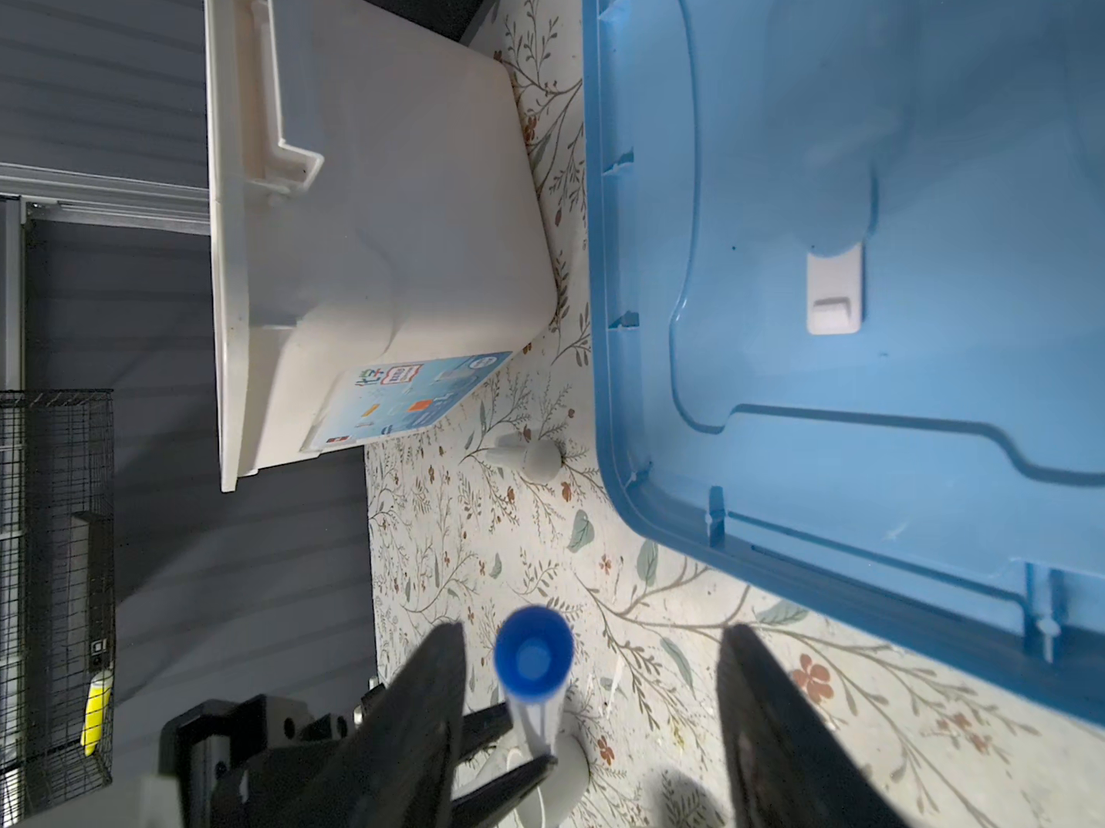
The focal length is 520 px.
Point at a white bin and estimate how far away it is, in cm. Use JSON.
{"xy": [380, 248], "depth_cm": 24.9}
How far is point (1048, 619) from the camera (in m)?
0.131
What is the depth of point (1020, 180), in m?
0.133
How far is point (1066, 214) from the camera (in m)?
0.127
